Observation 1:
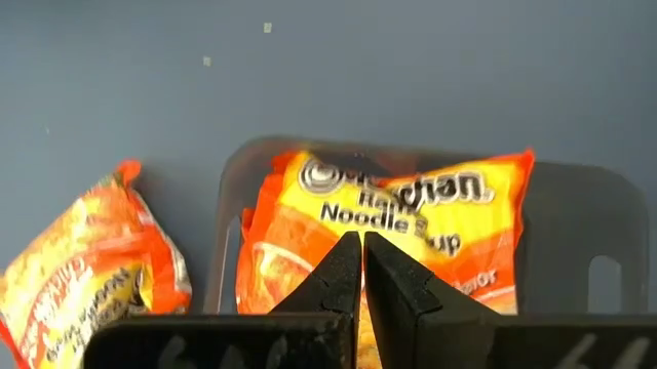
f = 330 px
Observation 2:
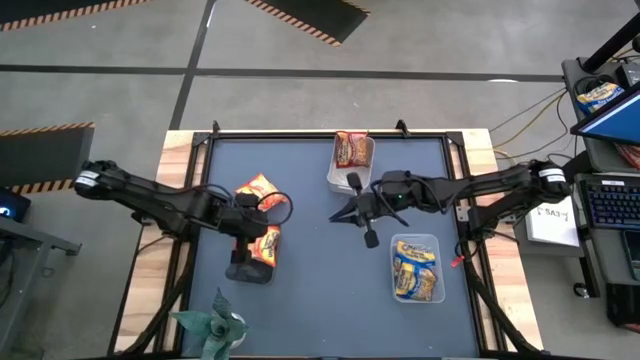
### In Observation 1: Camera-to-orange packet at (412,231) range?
160 millimetres

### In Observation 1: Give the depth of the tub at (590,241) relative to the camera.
239 millimetres

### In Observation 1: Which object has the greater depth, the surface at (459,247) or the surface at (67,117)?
The surface at (67,117)

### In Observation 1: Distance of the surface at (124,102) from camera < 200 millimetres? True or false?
False

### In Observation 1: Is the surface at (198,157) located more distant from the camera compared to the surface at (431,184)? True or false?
True

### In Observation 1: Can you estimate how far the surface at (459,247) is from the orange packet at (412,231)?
23 millimetres

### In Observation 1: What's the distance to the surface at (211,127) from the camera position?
253 millimetres

